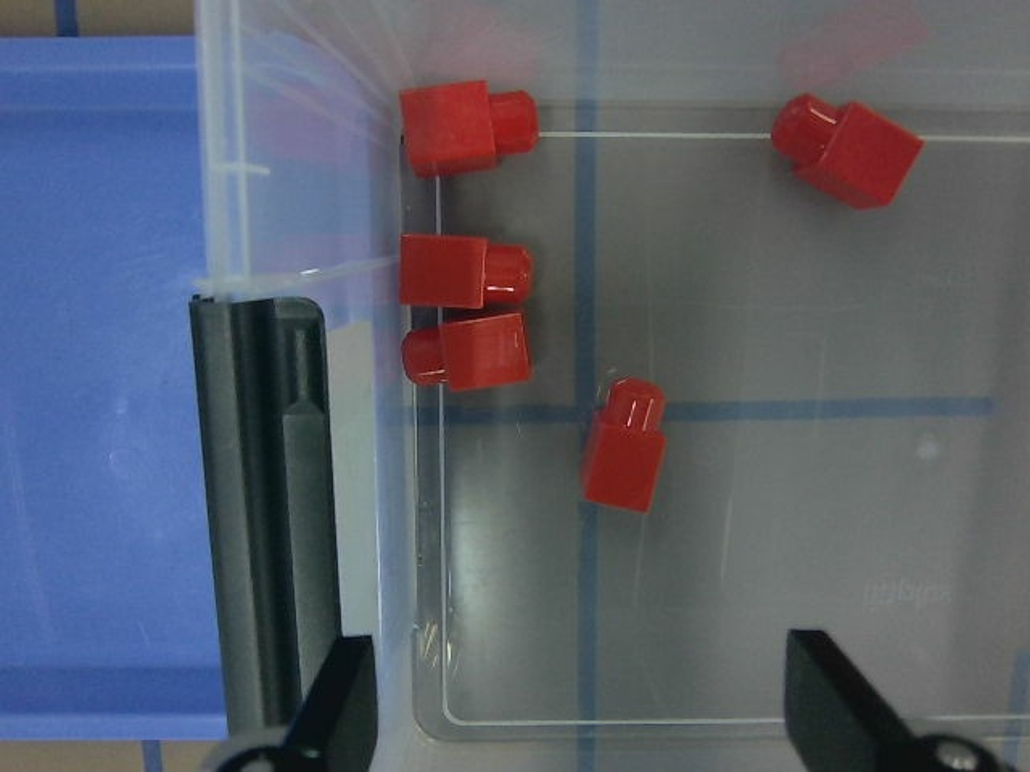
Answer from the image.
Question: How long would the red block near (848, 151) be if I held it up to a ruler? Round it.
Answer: 0.06 m or so.

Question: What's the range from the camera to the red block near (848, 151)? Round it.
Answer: 0.32 m or so.

